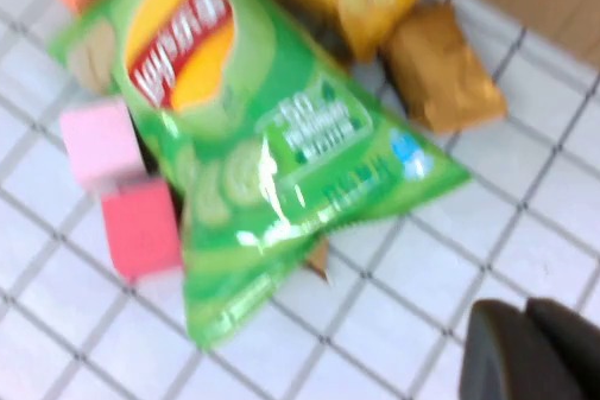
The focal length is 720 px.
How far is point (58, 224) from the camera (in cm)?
40.2
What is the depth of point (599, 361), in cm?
9.4
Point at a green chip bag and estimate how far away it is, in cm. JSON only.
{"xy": [279, 153], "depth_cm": 32.6}
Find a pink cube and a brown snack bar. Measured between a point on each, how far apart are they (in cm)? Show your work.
Pink cube: pixel (98, 132), depth ≈ 38.2 cm
Brown snack bar: pixel (449, 94), depth ≈ 40.1 cm
Gap across the image ≈ 19.3 cm
Depth gap = 40.1 − 38.2 = 1.9 cm
Straight-line distance = √(gap across the image² + depth gap²) = √(19.3² + 1.9²) = 19.4 cm
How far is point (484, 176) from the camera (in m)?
0.407
